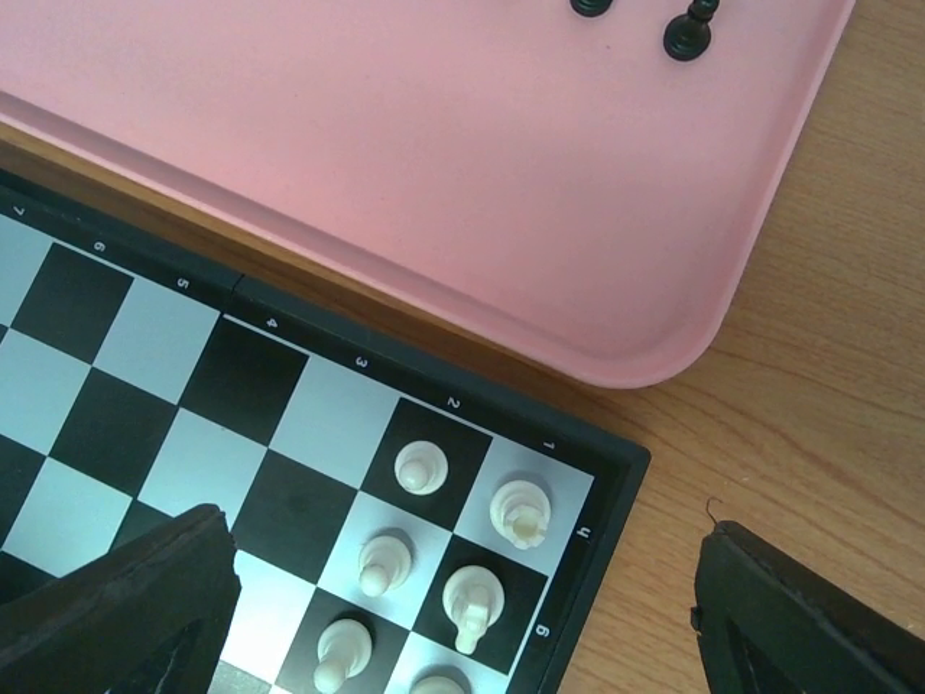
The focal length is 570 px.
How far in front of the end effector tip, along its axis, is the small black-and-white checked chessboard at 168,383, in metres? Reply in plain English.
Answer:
The small black-and-white checked chessboard at 168,383 lies ahead of the gripper tips, along the gripper axis, by 0.083 metres.
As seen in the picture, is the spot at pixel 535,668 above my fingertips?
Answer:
No.
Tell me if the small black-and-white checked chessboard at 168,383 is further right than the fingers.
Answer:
no
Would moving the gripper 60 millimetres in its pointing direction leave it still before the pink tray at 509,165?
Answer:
yes
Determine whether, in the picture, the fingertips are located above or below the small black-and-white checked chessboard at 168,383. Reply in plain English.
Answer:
In the picture, the fingertips are below the small black-and-white checked chessboard at 168,383.
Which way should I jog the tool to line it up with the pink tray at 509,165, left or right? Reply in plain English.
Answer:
From the hand's current position, the pink tray at 509,165 is to the right.
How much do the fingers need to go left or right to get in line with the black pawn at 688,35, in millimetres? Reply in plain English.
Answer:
The lateral offset of the black pawn at 688,35 from the gripper fingertips is 73 millimetres right.
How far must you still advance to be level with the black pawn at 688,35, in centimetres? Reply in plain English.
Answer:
The approach depth from the fingertips to the black pawn at 688,35 is about 14.8 centimetres.
